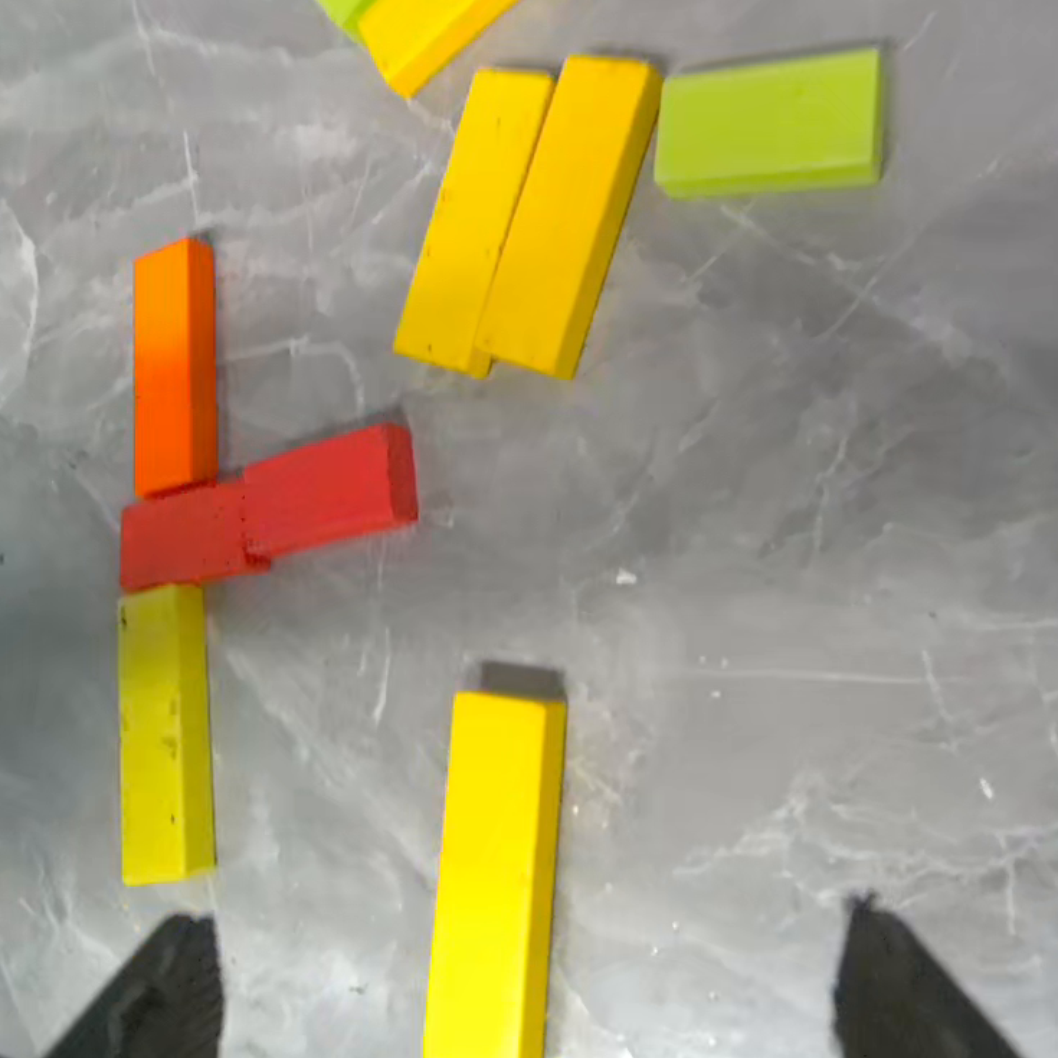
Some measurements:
the yellow bar at [603, 98] maximum length - 3.5 inches
width of the yellow bar at [603, 98] in scene - 1.3 inches
breadth of the short lime green block at [786, 123] - 1.3 inches
